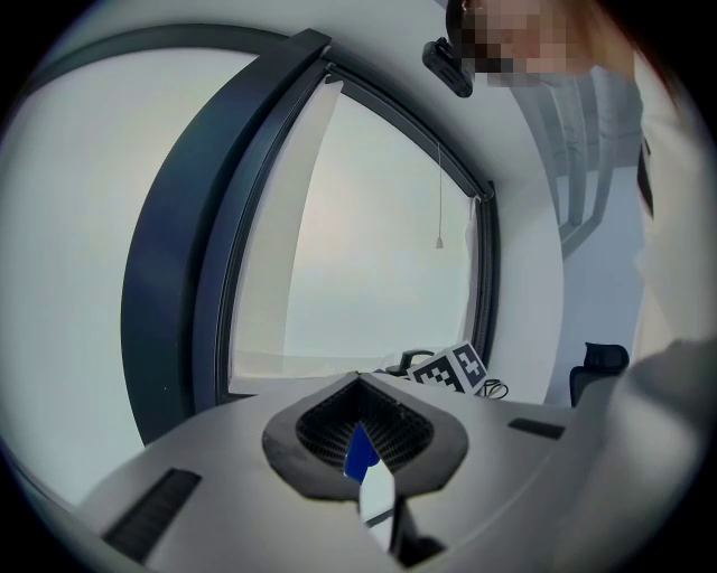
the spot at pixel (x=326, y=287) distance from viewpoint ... 32 cm
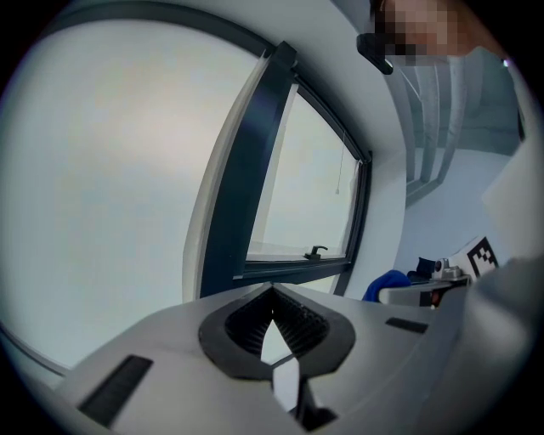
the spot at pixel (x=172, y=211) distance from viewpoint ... 27 cm
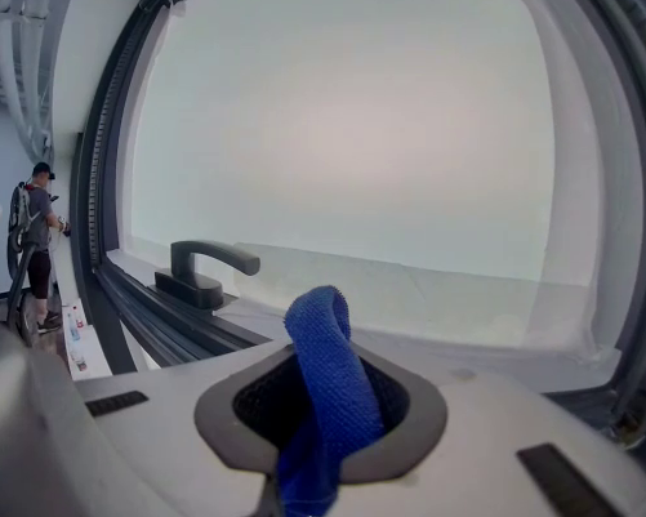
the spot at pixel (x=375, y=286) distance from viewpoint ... 14 cm
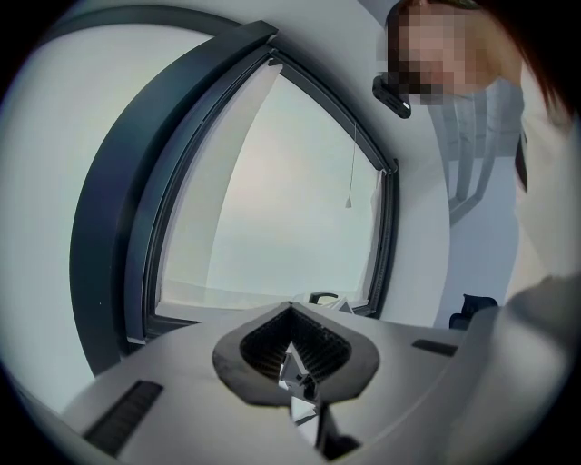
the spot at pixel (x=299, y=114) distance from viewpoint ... 36 cm
